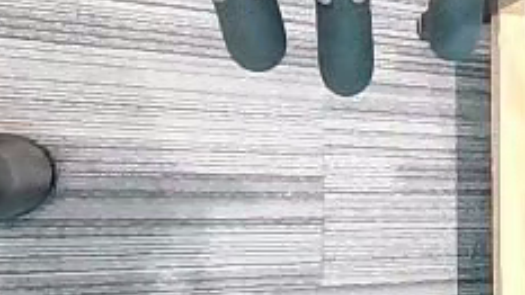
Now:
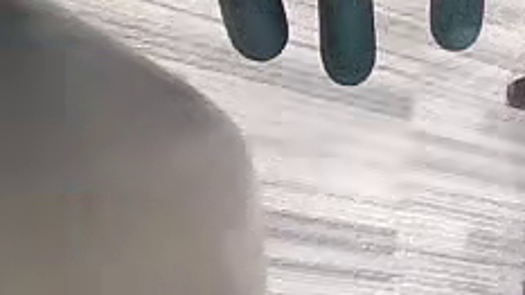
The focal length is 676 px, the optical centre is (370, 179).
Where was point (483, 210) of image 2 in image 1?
[411, 144]
